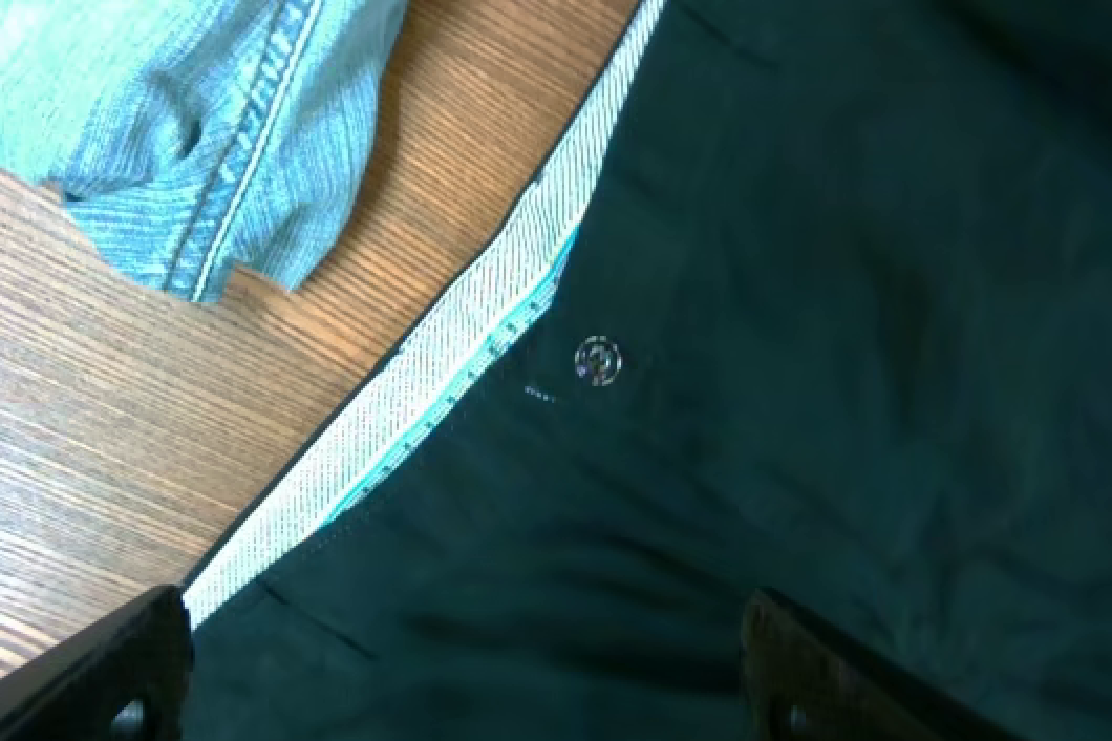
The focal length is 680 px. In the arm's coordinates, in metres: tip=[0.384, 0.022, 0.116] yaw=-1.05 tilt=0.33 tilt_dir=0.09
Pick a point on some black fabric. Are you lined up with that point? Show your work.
Black fabric: pixel (854, 271)
Spot straight below the gripper: (413, 424)
Error right in the picture ≈ 0.148 m
Error up in the picture ≈ 0.050 m
Picture right, in the arm's axes = (cos(yaw), sin(yaw)) = (cos(-1.05), sin(-1.05)) = (0.498, -0.867)
Picture up, in the arm's axes = (-sin(yaw), cos(yaw)) = (0.867, 0.498)
Move = error right · picture right + error up · picture up = 0.148 · (0.498, -0.867) + 0.050 · (0.867, 0.498) = (0.117, -0.103) m
Goal = tip + move = (0.384, 0.022) + (0.117, -0.103) = (0.501, -0.081) m
Distance to move = √(0.117² + (-0.103)²) = 0.156 m
Lined up (within 0.02 m)? 0.156 ≥ 0.02, so no
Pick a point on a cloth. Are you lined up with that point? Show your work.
Cloth: pixel (187, 106)
Spot straight below the gripper: (413, 424)
Error right in the picture ≈ -0.055 m
Error up in the picture ≈ 0.087 m
Picture right, in the arm's axes = (cos(yaw), sin(yaw)) = (cos(-1.05), sin(-1.05)) = (0.498, -0.867)
Picture up, in the arm's axes = (-sin(yaw), cos(yaw)) = (0.867, 0.498)
Move = error right · picture right + error up · picture up = -0.055 · (0.498, -0.867) + 0.087 · (0.867, 0.498) = (0.048, 0.091) m
Goal = tip + move = (0.384, 0.022) + (0.048, 0.091) = (0.432, 0.113) m
Distance to move = √(0.048² + 0.091²) = 0.103 m
Lined up (within 0.02 m)? 0.103 ≥ 0.02, so no
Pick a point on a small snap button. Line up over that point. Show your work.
Small snap button: pixel (599, 360)
Spot straight below the gripper: (413, 424)
Error right in the picture ≈ 0.059 m
Error up in the picture ≈ 0.020 m
Picture right, in the arm's axes = (cos(yaw), sin(yaw)) = (cos(-1.05), sin(-1.05)) = (0.498, -0.867)
Picture up, in the arm's axes = (-sin(yaw), cos(yaw)) = (0.867, 0.498)
Move = error right · picture right + error up · picture up = 0.059 · (0.498, -0.867) + 0.020 · (0.867, 0.498) = (0.047, -0.041) m
Goal = tip + move = (0.384, 0.022) + (0.047, -0.041) = (0.431, -0.019) m
Distance to move = √(0.047² + (-0.041)²) = 0.062 m
Lined up to begin with (within 0.02 m)? 0.062 ≥ 0.02, so no
